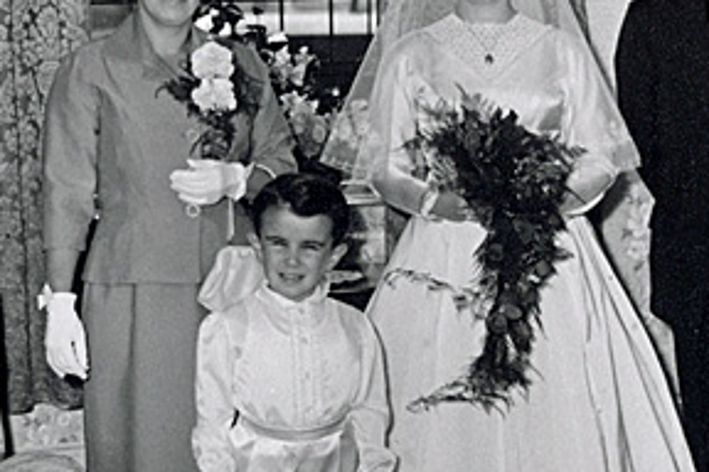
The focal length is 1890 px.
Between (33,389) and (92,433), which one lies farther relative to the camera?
(33,389)

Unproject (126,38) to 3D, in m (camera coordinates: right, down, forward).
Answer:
(-0.46, -0.40, 3.91)

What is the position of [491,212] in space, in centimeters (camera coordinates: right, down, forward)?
(28, -5, 388)

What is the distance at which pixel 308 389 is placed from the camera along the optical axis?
3.66m

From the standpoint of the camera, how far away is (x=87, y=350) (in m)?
3.93

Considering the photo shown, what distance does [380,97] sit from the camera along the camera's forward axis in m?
4.13

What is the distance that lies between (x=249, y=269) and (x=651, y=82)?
1019 mm

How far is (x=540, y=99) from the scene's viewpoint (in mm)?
4049

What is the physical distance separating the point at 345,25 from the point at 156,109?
5.10 ft

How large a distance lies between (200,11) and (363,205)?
965mm

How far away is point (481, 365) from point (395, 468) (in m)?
0.33

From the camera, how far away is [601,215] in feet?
17.2

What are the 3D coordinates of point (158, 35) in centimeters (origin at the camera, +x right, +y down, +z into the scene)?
(-40, -41, 390)

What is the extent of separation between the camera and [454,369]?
3.99 meters

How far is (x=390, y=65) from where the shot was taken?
4.14 meters

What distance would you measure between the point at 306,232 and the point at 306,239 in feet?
0.05

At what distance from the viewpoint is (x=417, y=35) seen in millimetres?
4144

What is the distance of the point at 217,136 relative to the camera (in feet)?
12.5

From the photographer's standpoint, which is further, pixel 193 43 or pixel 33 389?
pixel 33 389

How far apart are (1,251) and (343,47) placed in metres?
1.18
